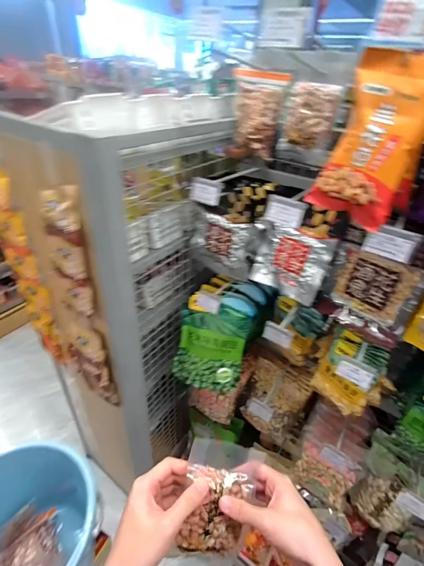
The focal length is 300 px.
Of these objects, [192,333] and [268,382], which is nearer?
[192,333]

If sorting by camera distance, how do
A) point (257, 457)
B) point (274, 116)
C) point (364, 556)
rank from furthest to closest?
point (364, 556) > point (274, 116) > point (257, 457)

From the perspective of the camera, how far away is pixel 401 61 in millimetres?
363

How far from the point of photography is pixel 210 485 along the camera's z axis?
1.191ft

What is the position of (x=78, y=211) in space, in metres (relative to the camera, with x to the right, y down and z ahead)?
(-0.230, -0.123, 0.514)

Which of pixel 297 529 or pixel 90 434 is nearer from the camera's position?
pixel 297 529

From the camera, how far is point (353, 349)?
0.625 m

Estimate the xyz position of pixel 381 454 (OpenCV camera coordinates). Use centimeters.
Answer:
(42.7, 43.1, 75.2)

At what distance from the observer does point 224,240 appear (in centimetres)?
67.6

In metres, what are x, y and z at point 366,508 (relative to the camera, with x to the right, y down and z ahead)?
(0.418, 0.607, 0.804)

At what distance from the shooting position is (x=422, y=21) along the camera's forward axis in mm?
316

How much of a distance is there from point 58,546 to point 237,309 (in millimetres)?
706

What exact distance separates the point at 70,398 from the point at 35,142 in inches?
41.74

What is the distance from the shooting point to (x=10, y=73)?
175.8 cm

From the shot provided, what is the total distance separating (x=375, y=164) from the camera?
1.275 ft

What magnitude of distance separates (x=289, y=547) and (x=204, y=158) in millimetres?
1034

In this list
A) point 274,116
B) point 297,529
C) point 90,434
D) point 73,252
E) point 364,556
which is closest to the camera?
point 297,529

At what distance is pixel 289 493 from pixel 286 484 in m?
0.011

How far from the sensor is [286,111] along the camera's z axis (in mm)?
583

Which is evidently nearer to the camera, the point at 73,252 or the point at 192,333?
the point at 73,252

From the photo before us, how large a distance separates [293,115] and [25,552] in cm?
110.6

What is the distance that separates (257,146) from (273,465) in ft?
3.168

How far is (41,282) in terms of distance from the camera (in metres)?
0.732
